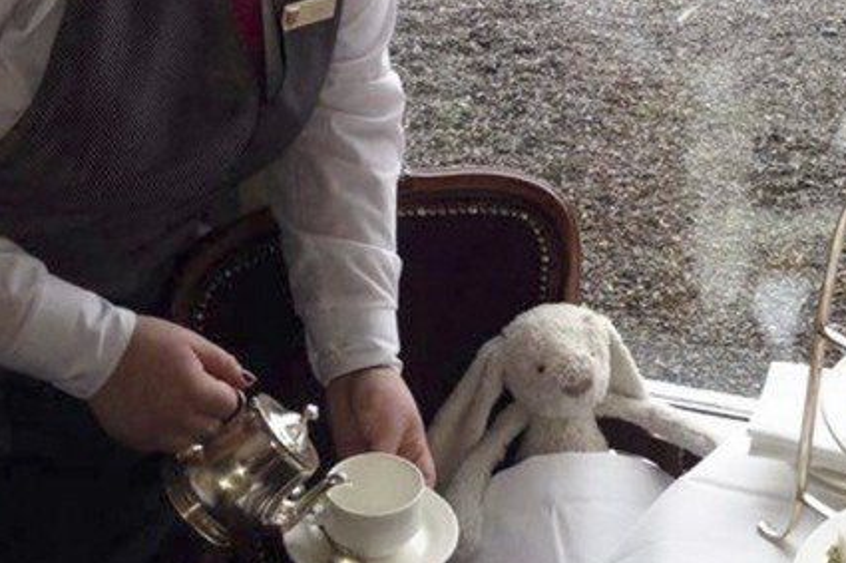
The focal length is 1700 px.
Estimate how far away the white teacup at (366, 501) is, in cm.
137.2
